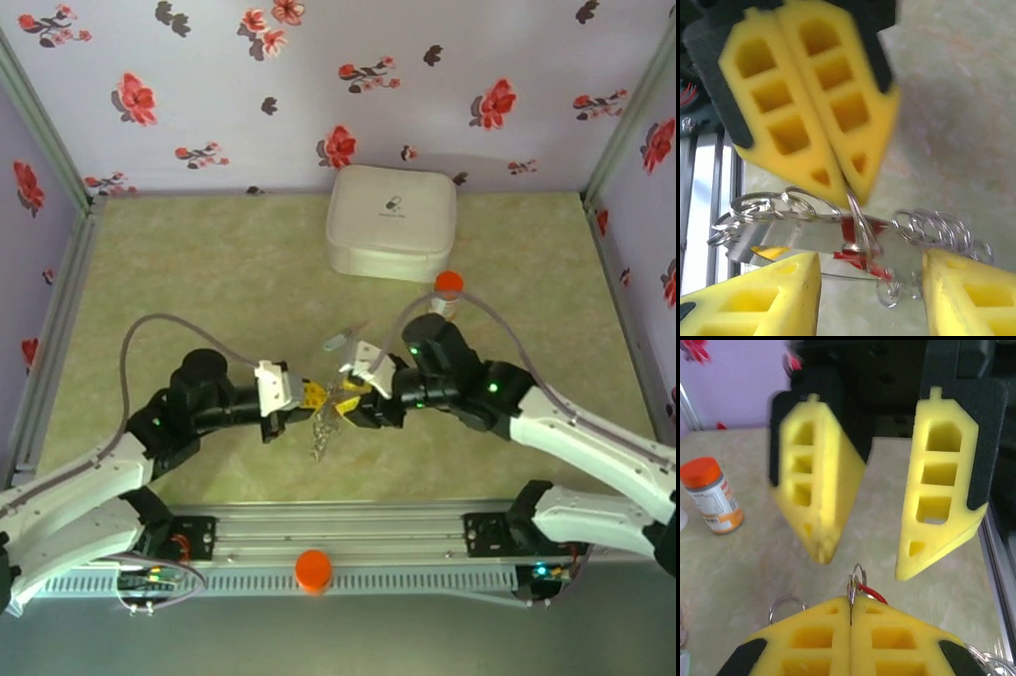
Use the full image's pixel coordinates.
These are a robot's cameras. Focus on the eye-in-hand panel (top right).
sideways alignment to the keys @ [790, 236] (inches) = left: 1.1
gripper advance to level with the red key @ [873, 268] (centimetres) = 1.0
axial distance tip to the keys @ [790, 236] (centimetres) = 1.4
